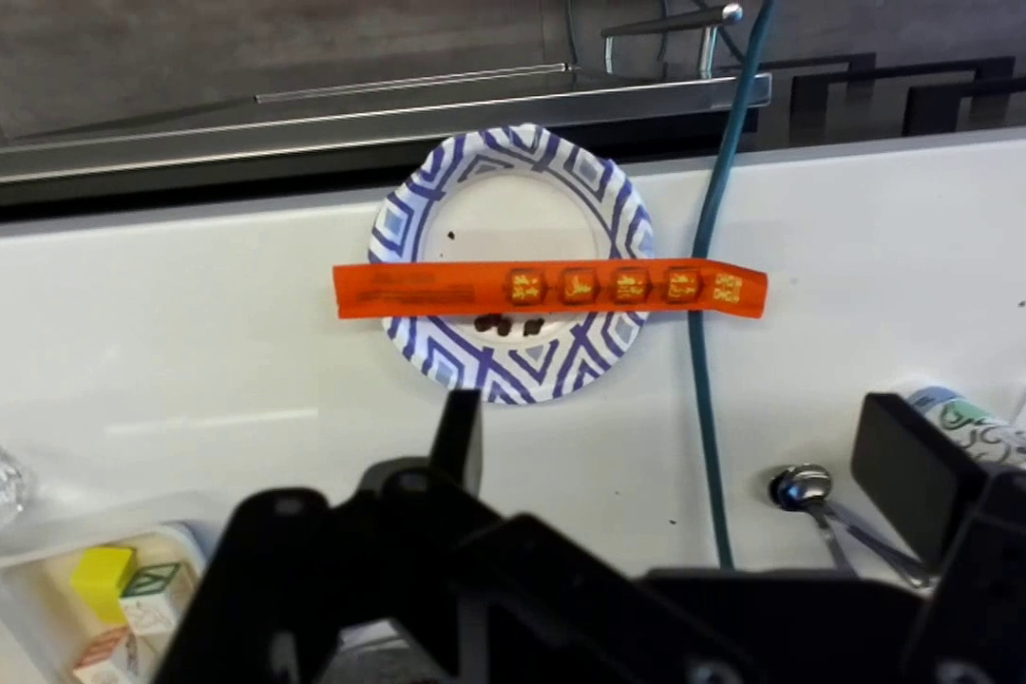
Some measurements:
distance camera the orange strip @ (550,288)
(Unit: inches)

14.3

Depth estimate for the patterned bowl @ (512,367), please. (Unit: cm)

40.1

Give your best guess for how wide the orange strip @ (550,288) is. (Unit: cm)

2.7

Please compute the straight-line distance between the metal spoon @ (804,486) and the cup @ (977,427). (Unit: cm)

10.6

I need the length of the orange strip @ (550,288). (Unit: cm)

22.9

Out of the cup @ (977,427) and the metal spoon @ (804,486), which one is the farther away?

metal spoon

